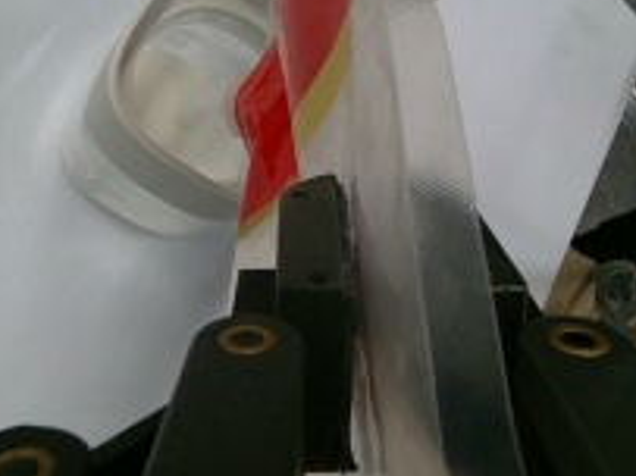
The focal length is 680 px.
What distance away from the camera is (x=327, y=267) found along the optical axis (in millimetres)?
90

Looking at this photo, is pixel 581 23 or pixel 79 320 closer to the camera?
pixel 79 320

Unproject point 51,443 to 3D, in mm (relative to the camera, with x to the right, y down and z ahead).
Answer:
(-25, 20, 65)

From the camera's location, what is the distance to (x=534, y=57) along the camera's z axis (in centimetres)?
42.9

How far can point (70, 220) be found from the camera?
0.286 meters

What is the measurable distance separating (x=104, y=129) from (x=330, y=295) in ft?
0.493

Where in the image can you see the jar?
[170,117]

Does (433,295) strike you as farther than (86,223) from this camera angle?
No

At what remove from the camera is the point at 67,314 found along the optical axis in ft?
0.923

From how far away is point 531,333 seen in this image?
0.259 ft

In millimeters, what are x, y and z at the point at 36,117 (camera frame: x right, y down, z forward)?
(-120, -51, 284)

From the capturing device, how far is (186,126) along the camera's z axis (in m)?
0.309

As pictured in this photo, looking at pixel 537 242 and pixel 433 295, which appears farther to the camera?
pixel 537 242

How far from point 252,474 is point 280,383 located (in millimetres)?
13

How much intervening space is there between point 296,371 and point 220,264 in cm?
24.8

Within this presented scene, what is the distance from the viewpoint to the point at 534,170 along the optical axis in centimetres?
41.8

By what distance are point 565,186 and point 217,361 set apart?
1.299ft

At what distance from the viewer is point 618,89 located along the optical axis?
46.3 centimetres
